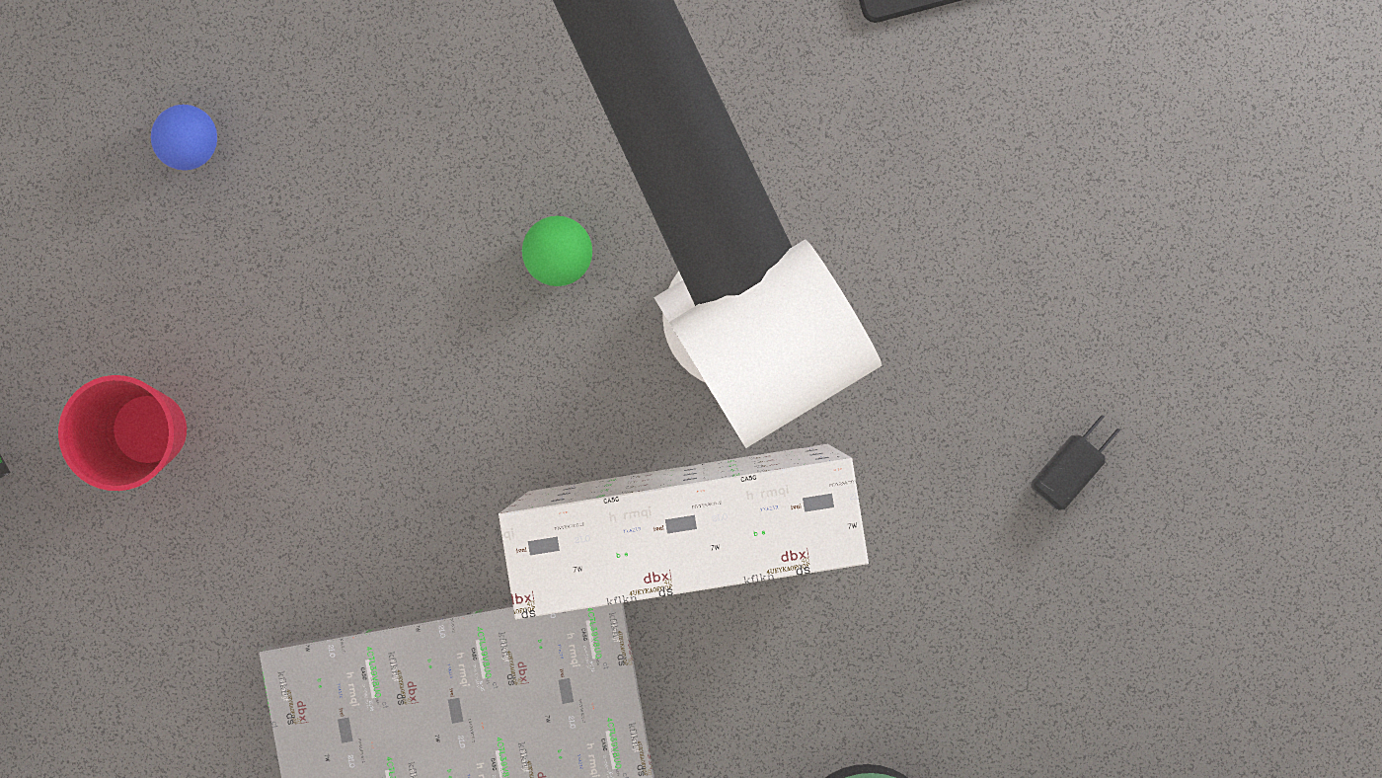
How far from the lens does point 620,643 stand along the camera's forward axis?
174.4cm

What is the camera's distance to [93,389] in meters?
1.681

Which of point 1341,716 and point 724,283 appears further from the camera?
point 1341,716

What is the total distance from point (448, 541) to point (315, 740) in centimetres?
14.5

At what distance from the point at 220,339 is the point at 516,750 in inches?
12.24

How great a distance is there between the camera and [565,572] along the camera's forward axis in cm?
149.6

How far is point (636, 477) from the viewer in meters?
1.713

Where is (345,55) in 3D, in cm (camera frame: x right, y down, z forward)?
(-21.2, -20.5, 176.9)

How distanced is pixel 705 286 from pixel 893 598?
1.691ft

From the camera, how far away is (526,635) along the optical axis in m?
1.744

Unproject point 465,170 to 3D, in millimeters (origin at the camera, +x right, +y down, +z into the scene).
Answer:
(-139, -134, 1769)

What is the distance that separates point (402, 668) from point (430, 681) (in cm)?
1.9

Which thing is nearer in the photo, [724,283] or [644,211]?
[724,283]

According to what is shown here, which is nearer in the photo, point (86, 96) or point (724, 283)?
point (724, 283)

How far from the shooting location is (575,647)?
1.744 m

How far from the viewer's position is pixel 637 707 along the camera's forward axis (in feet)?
5.724

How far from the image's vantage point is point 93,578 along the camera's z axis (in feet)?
5.812
